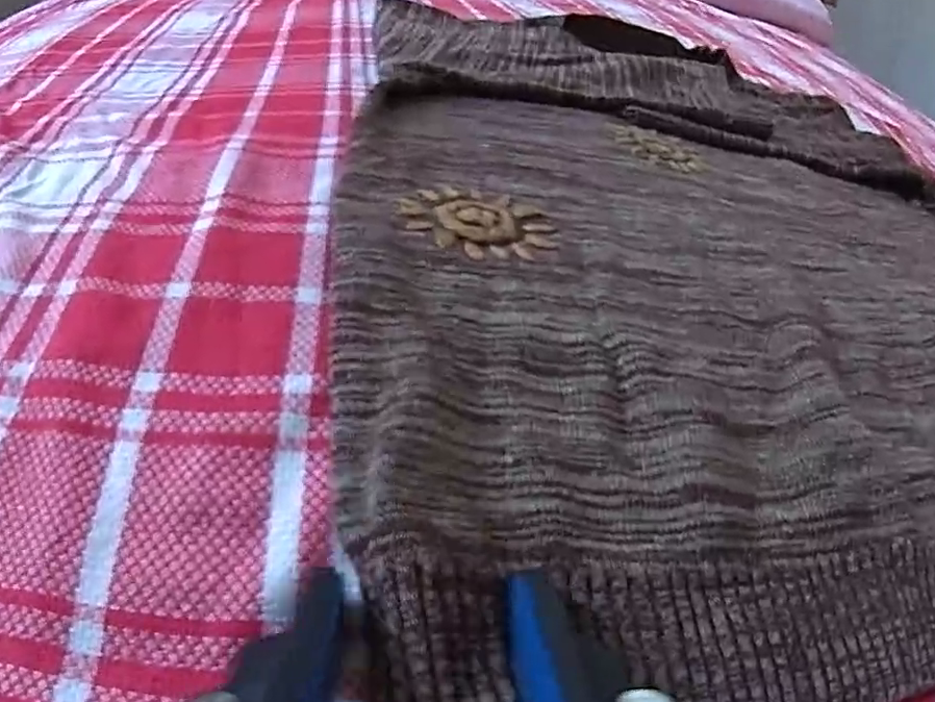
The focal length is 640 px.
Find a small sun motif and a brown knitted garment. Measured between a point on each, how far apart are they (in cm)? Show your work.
Small sun motif: pixel (493, 226), depth ≈ 21.5 cm
Brown knitted garment: pixel (665, 340), depth ≈ 18.1 cm
Offset across the image ≈ 6.6 cm
Depth offset = 21.5 − 18.1 = 3.4 cm
Distance = √(offset across the image² + depth offset²) = √(6.6² + 3.4²) = 7.4 cm
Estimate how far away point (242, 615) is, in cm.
11.7
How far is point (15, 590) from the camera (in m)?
0.113
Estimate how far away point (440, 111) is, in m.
0.298
